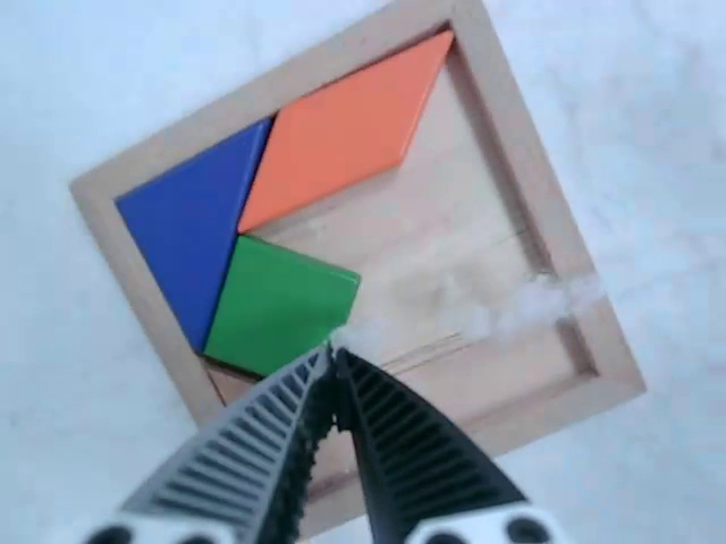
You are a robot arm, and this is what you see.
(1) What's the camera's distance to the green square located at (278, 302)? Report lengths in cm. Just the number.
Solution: 15.2
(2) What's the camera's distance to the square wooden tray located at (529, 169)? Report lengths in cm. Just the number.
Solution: 14.5
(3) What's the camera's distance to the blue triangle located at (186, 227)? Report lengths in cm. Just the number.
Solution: 14.9
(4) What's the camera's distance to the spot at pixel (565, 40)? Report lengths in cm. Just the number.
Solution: 14.1
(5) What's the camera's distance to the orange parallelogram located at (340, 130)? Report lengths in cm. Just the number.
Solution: 14.4
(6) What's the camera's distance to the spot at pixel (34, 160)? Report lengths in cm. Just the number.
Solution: 15.1
